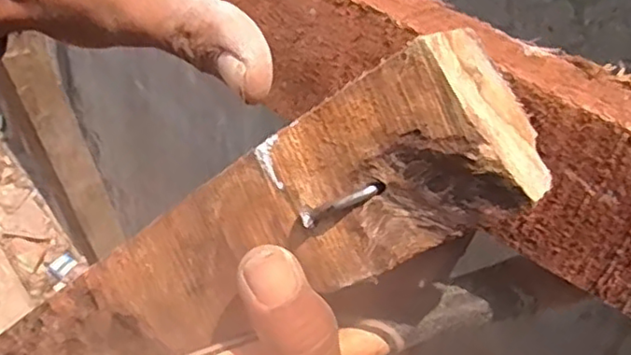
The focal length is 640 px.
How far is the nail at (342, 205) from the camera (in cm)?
20.6
